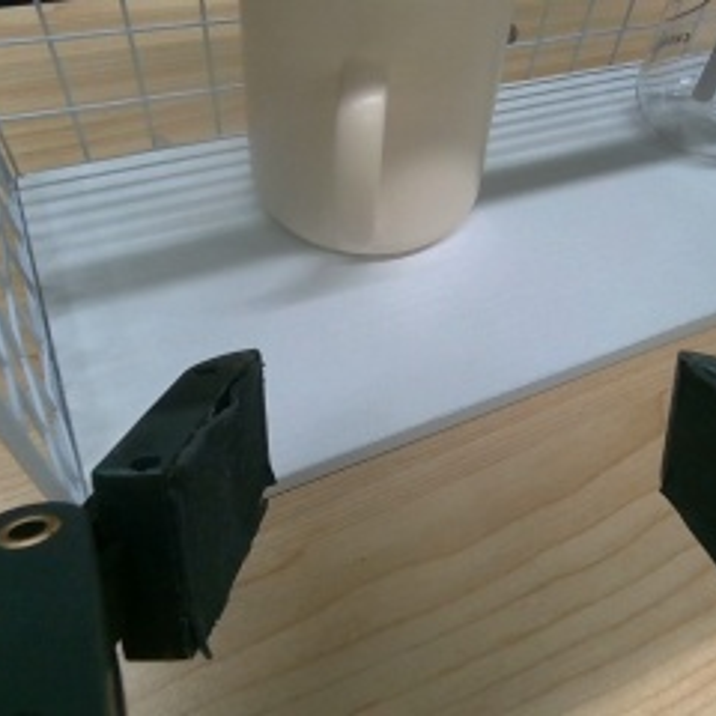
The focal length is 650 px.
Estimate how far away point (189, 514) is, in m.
0.071
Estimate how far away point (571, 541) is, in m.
0.190
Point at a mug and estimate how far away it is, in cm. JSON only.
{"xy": [368, 70], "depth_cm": 15.2}
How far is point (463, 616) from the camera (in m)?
0.174
